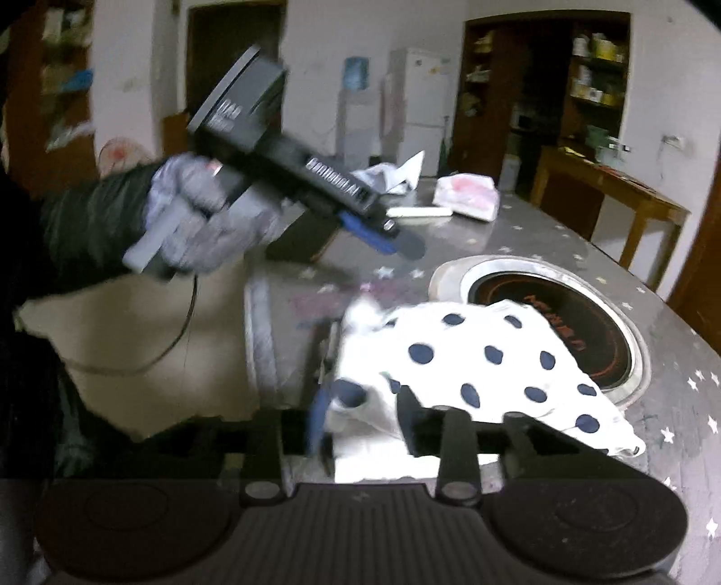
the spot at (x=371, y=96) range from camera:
3101 millimetres
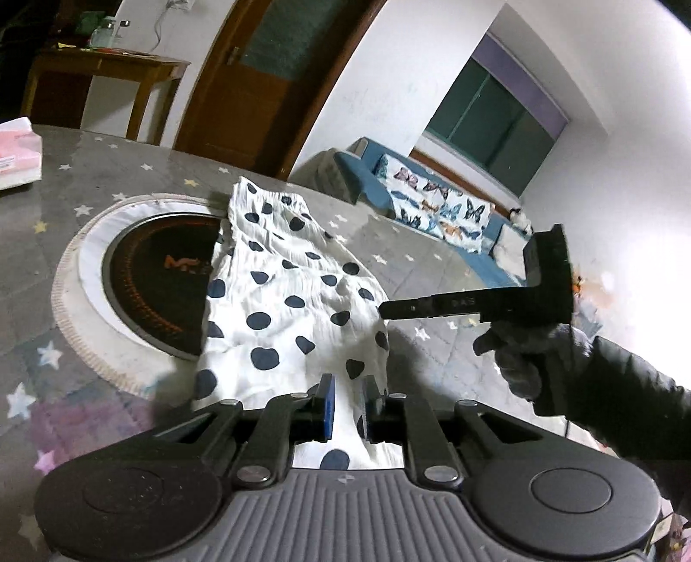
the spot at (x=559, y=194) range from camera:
2927 millimetres
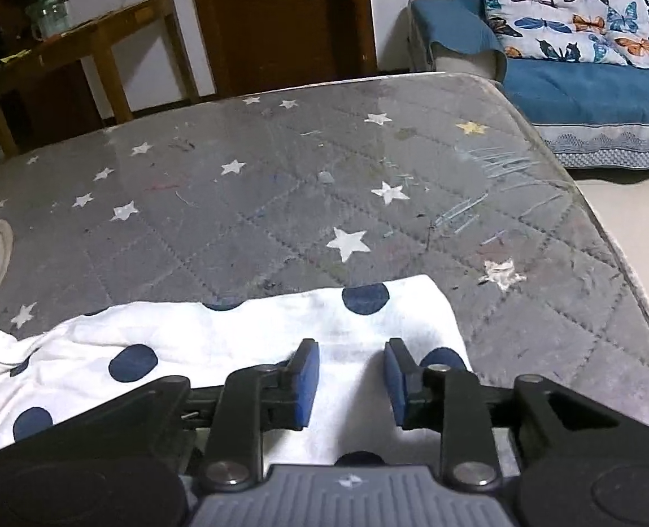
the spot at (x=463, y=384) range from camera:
88 millimetres
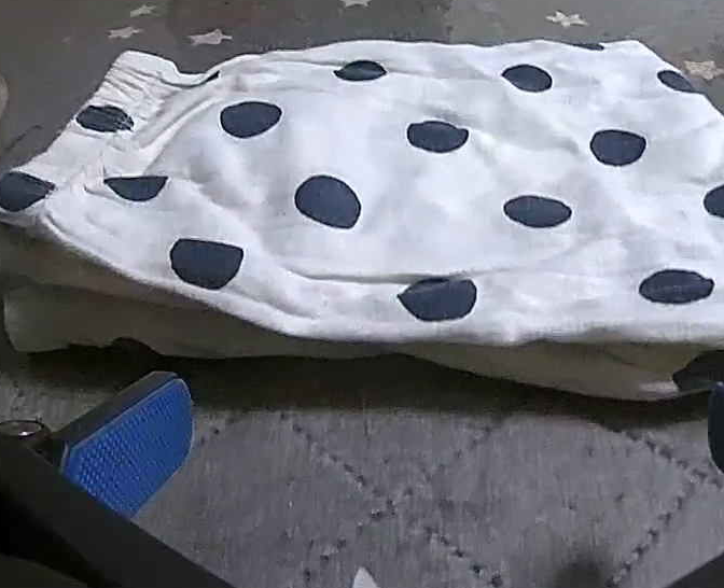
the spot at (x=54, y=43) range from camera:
484 millimetres
